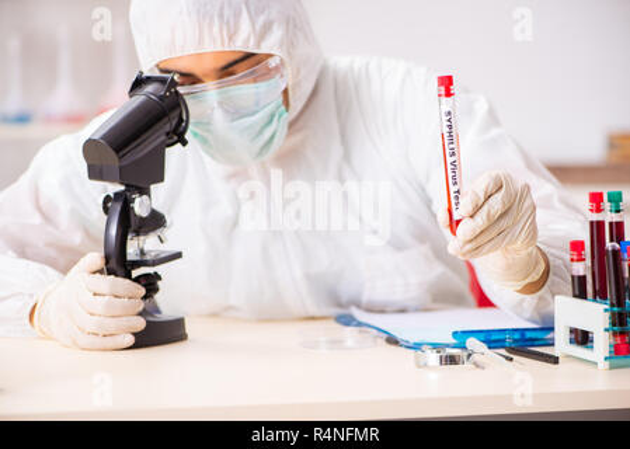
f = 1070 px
<question>Give your best guess for how wide the test tube with red cap at (451, 149) is. In centimeters, please. Answer in a sentence.</question>
<answer>My estimate is 1.5 cm.</answer>
<question>Work out which of the test tube with red cap at (451, 149) and the safety glasses at (242, 79) is closer to the camera. Answer in a sentence.</question>
<answer>The test tube with red cap is in front.</answer>
